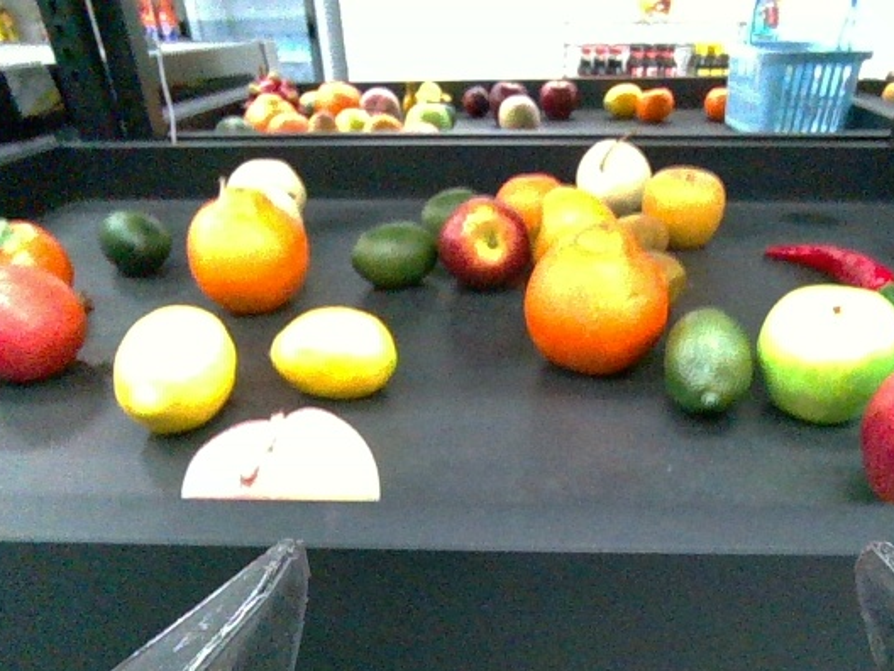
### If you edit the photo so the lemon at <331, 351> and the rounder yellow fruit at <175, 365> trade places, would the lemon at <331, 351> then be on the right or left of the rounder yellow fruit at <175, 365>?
left

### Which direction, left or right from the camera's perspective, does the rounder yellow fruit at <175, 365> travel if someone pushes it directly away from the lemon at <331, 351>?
left

